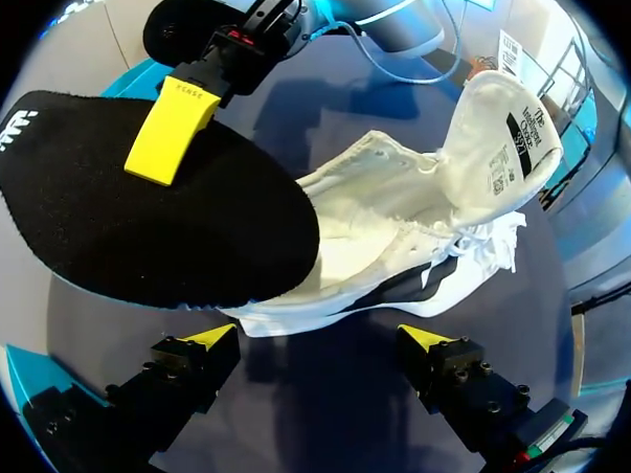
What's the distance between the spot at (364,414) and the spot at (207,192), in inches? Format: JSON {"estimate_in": 7.7}
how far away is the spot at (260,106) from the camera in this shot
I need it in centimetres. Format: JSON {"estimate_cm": 32.5}
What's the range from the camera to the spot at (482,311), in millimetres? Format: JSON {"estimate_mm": 167}
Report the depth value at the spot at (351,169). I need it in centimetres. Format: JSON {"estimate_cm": 12.2}
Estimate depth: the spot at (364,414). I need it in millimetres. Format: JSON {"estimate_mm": 137}
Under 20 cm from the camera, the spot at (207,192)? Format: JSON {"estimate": true}
